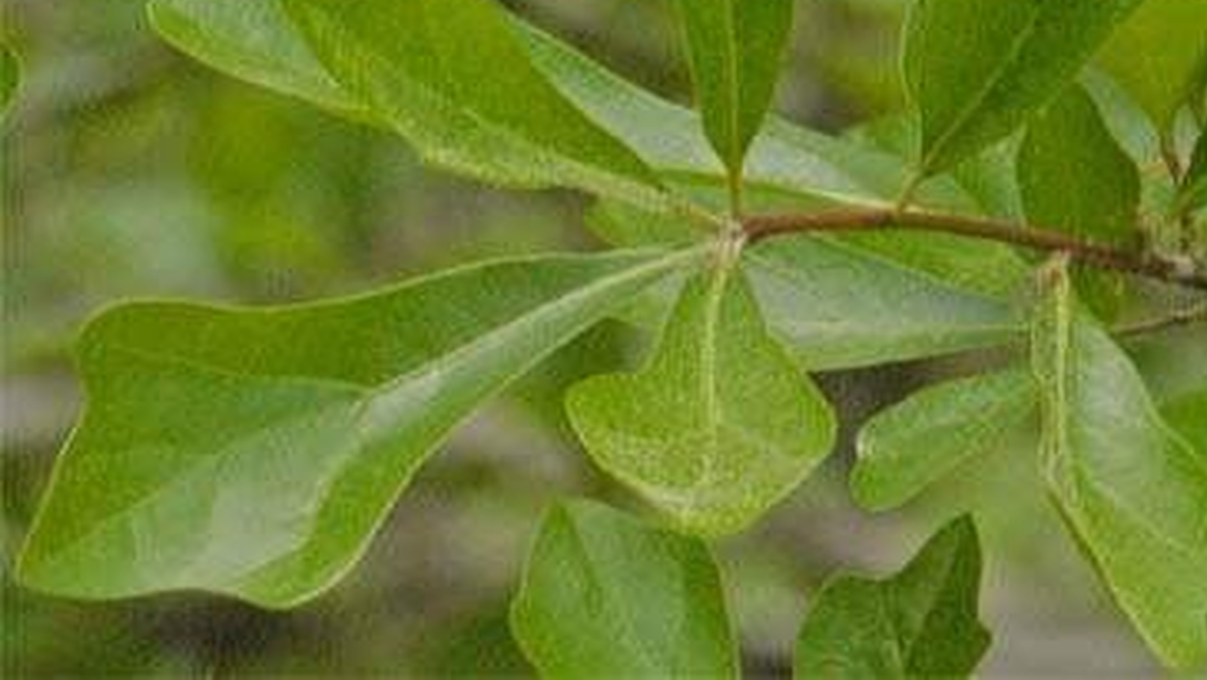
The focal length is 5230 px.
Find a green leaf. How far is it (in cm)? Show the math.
Position in the image: (290, 426)
Edge pixels: (24, 545), (688, 253)
Apparent size = sqrt((688 - 24)**2 + (545 - 253)**2) = 725 px
Actual size ~ 6.7 cm
Depth = focal length * actual size / apparent size = 5230 * 6.7 / 725 = 48.3 cm
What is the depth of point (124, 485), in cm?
47.9
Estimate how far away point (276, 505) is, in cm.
47.8
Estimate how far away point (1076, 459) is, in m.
0.487
